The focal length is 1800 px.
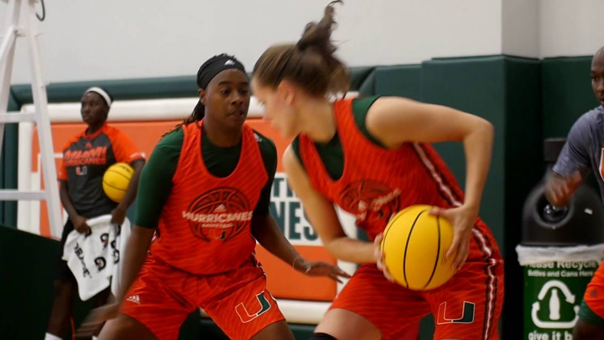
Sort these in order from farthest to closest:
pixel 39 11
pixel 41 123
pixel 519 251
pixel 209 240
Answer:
pixel 39 11, pixel 41 123, pixel 519 251, pixel 209 240

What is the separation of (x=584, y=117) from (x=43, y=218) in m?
6.99

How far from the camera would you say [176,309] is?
740cm

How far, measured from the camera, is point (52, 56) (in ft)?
49.6

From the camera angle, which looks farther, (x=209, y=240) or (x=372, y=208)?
(x=209, y=240)

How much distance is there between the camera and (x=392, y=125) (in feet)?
18.8

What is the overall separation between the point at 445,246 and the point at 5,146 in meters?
9.94

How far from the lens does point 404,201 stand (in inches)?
238

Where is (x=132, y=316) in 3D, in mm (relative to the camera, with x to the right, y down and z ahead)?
(-673, 585, 7164)

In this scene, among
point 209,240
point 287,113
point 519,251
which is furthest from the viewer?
point 519,251

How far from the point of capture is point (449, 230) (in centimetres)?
562

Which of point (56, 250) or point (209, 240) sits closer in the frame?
point (209, 240)

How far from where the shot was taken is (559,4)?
1149cm

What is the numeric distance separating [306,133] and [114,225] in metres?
5.80

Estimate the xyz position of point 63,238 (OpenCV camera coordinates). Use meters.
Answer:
(-1.54, 0.44, 11.66)

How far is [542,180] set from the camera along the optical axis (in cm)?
1083

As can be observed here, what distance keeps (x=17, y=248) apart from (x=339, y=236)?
187 inches

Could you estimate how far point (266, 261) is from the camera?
12.8 metres

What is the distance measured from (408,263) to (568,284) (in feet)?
15.4

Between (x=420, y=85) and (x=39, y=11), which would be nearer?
(x=420, y=85)

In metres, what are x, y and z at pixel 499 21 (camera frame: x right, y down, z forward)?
(1.21, -0.91, 11.09)

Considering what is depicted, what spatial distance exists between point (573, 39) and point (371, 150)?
570cm

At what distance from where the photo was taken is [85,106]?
12.5m
